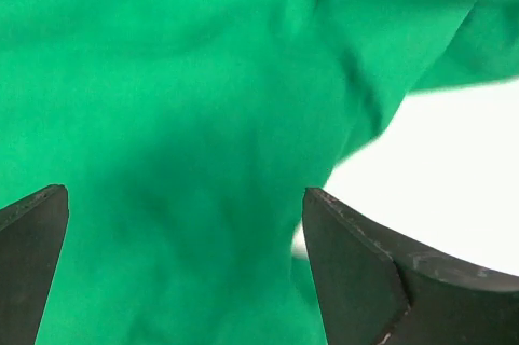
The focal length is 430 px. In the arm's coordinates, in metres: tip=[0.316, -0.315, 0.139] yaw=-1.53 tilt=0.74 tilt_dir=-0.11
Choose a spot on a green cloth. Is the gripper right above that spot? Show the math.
Green cloth: at (171, 52)
Going straight down, the gripper lands at: (165, 148)
Gap right in the image ~ 0.003 m
Gap up in the image ~ 0.058 m
Image right, in the arm's axes = (cos(yaw), sin(yaw)) = (cos(-1.53), sin(-1.53)) = (0.041, -0.999)
Image up, in the arm's axes = (-sin(yaw), cos(yaw)) = (0.999, 0.041)
Move = gap right * image right + gap up * image up = 0.003 * (0.041, -0.999) + 0.058 * (0.999, 0.041) = (0.058, -0.001) m
Target = tip + move = (0.316, -0.315) + (0.058, -0.001) = (0.374, -0.316) m
Length of the move = sqrt(0.058**2 + (-0.001)**2) = 0.058 m
Lined up (within 0.02 m)? 0.058 >= 0.02, so no
